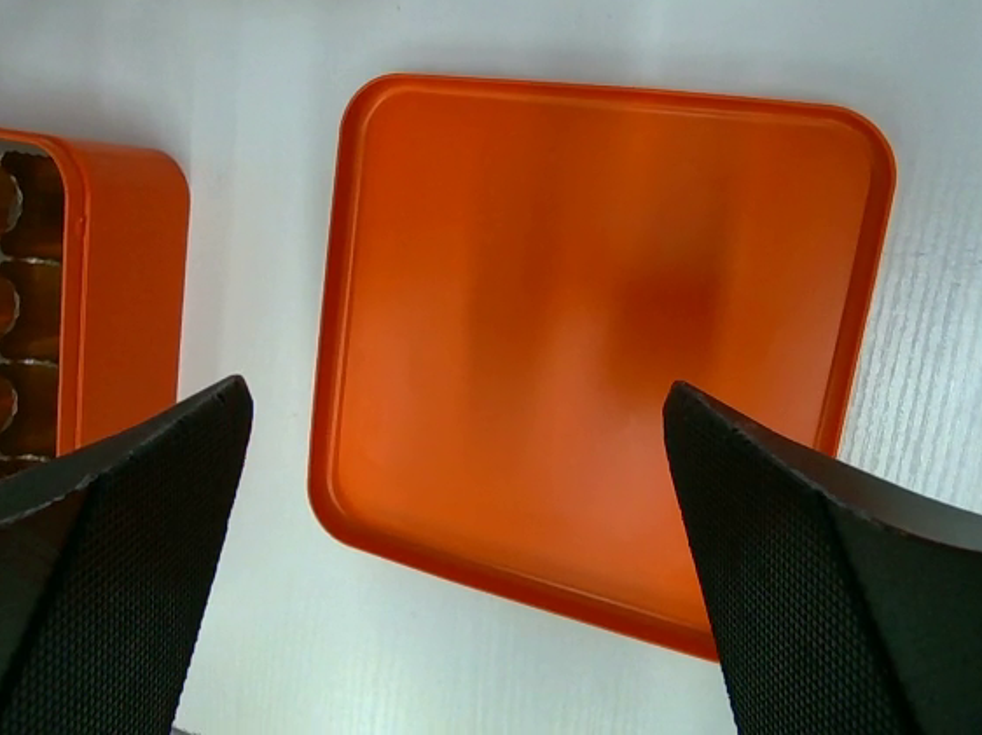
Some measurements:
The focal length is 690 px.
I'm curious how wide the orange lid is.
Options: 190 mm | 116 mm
190 mm
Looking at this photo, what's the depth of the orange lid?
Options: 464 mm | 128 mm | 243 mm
243 mm
